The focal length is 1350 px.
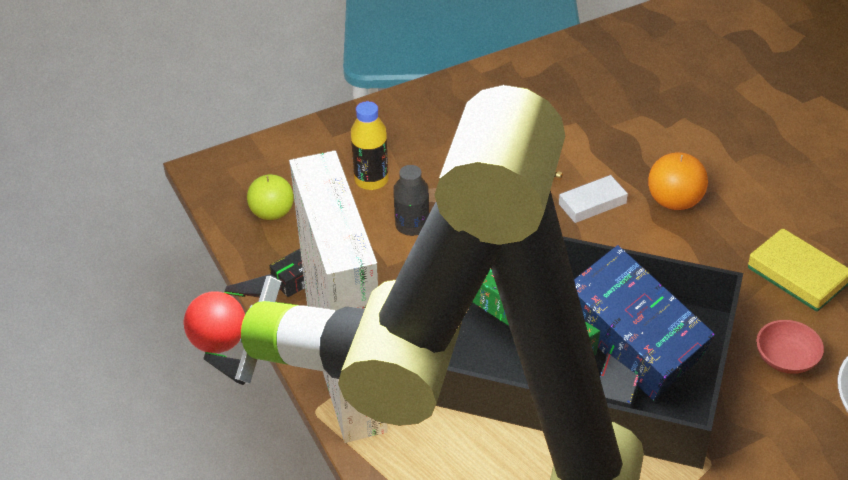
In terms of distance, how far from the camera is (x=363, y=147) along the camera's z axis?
6.236 ft

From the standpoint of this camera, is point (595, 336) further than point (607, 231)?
No

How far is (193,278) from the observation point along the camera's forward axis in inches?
106.69

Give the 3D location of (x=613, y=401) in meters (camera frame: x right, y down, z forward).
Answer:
(0.228, 0.194, 1.625)

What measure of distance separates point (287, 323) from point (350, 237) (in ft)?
0.637

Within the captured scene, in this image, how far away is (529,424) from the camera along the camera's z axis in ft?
5.393

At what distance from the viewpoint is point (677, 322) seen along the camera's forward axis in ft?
5.380

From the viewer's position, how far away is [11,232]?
2.814 metres

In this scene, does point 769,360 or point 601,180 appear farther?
point 601,180

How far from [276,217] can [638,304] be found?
0.541 meters

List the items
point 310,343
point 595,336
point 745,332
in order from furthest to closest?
point 745,332, point 595,336, point 310,343

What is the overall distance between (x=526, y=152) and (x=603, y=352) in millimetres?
641

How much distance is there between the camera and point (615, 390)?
1632mm

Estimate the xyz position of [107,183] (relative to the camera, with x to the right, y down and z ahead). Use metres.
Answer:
(-0.683, -0.122, 2.914)

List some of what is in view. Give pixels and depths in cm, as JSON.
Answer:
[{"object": "bowl", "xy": [789, 346], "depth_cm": 172.8}, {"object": "sponge", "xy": [799, 269], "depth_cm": 179.2}]

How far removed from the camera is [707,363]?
1.711 m

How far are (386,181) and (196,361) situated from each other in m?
0.769

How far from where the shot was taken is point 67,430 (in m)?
2.448
